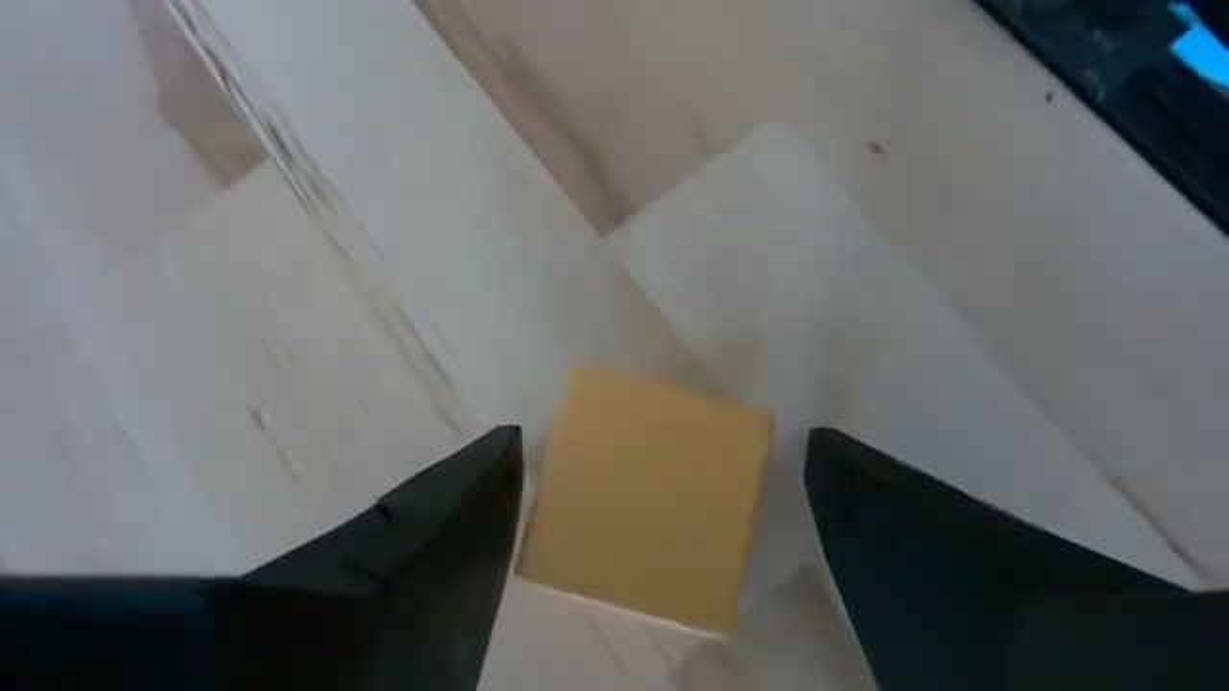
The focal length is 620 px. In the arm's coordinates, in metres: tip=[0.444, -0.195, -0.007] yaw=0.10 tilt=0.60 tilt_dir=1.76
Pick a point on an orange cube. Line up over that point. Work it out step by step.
Orange cube: pixel (644, 501)
Going straight down, the gripper lands at: (676, 459)
Gap right in the picture ~ -0.006 m
Gap up in the picture ~ -0.007 m
Picture right, in the arm's axes = (cos(yaw), sin(yaw)) = (cos(0.10), sin(0.10)) = (0.995, 0.100)
Picture up, in the arm's axes = (-sin(yaw), cos(yaw)) = (-0.100, 0.995)
Move = gap right * picture right + gap up * picture up = -0.006 * (0.995, 0.100) + (-0.007) * (-0.100, 0.995) = (-0.005, -0.008) m
Goal = tip + move = (0.444, -0.195) + (-0.005, -0.008) = (0.439, -0.203) m
Distance to move = sqrt((-0.005)**2 + (-0.008)**2) = 0.009 m
Lined up to begin with (within 0.02 m)? 0.009 < 0.02, so yes
